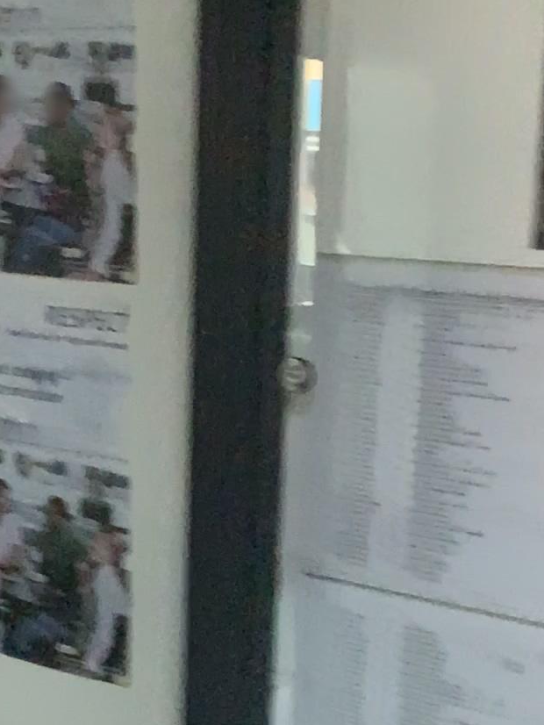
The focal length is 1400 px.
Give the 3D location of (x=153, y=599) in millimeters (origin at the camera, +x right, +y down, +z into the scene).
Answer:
(-124, 247, 1449)

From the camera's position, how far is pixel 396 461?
4.18ft

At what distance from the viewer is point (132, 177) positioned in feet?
4.62

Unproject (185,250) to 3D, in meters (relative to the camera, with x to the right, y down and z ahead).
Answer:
(-0.08, -0.11, 1.37)

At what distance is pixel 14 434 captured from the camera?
153 cm

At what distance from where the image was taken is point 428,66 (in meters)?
1.22

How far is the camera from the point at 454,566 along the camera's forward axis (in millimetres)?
1251

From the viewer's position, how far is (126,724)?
1.49m

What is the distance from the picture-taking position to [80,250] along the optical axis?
145cm

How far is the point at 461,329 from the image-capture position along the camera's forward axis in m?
1.23

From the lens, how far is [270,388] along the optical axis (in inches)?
50.8
